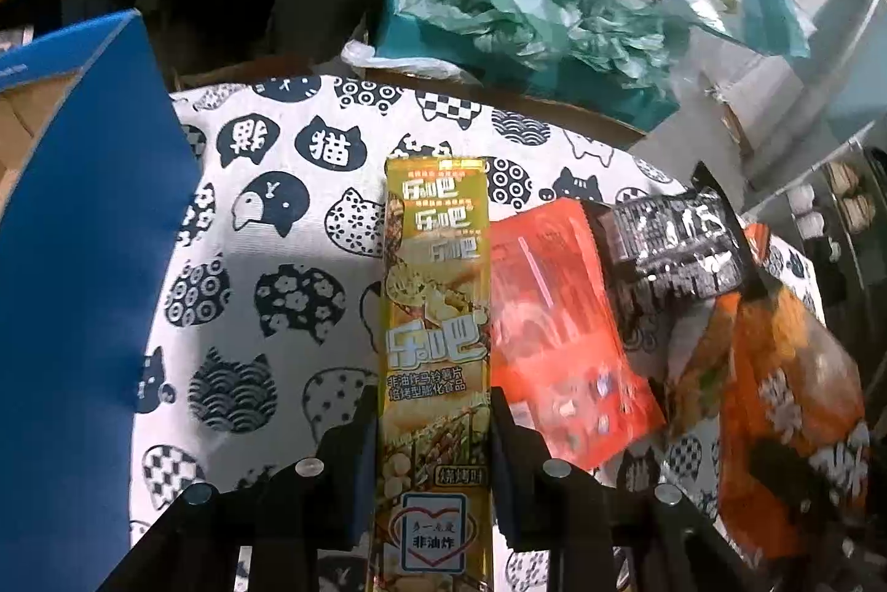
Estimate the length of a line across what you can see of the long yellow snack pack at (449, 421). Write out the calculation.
True size ≈ 3.1 cm
Endpoints: (379, 419), (489, 423)
Apparent size = sqrt((489 - 379)^2 + (423 - 419)^2) = 110 px
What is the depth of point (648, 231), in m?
0.183
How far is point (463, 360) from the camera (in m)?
0.108
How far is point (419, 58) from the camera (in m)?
0.288
